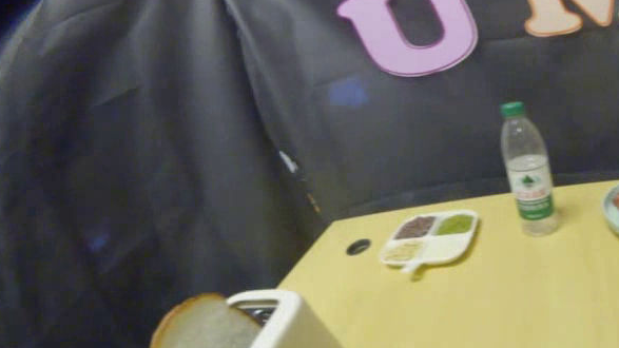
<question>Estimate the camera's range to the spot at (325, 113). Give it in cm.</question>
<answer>About 93.3 centimeters.</answer>
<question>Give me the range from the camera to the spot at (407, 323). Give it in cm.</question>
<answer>About 38.7 centimeters.</answer>
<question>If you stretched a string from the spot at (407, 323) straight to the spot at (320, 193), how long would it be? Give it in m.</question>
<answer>About 0.641 meters.</answer>
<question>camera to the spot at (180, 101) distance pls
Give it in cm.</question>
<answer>About 87.4 centimeters.</answer>
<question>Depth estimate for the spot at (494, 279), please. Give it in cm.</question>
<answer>About 39.1 centimeters.</answer>
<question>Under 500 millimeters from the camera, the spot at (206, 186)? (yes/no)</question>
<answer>No.</answer>
